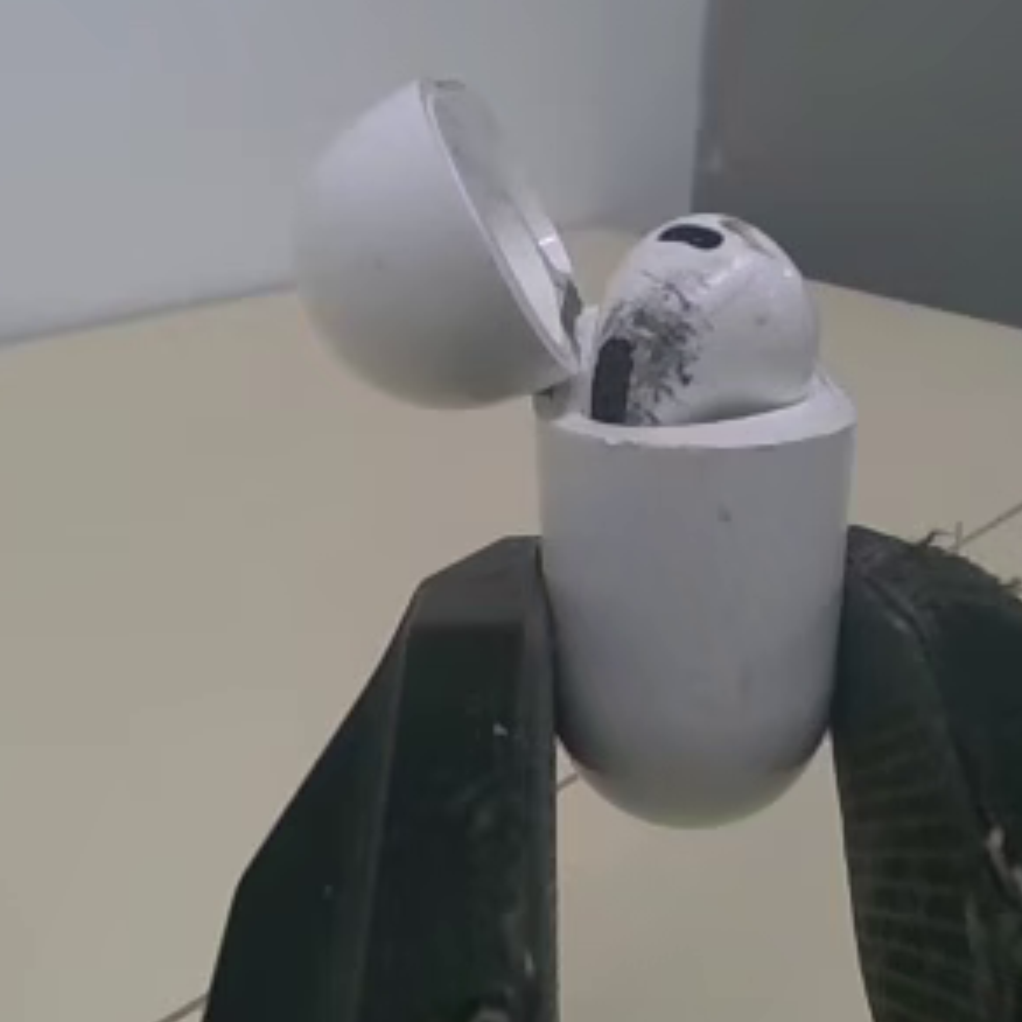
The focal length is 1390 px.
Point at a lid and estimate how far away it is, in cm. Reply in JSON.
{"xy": [432, 264], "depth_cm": 7.8}
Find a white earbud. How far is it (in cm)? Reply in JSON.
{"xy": [705, 334], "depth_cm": 8.0}
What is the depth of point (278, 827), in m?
0.067
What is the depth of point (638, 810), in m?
0.088
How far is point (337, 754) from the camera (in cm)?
7.2
